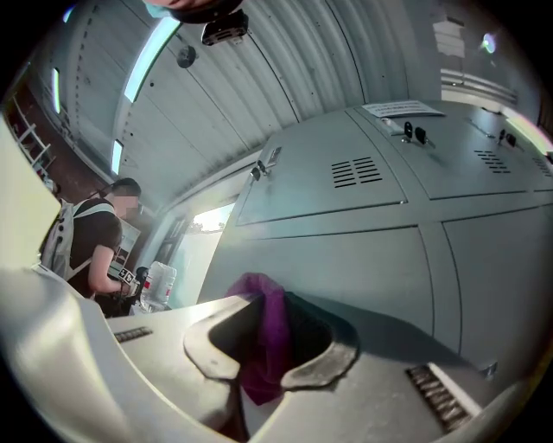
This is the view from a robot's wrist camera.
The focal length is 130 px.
**What's the difference between how far the spot at pixel [332, 247] is and how far the spot at pixel [375, 323] is from the camera? No need to be exact.**
6 cm.

**What's the difference between how far the spot at pixel [183, 243] is and how far the spot at pixel [374, 256] is from the camera? No need to be exact.**
203 cm.

**What's the difference between how far the spot at pixel [189, 240] is and how far the spot at pixel [266, 112] is from the camera? No need to be exact.**
91 cm.

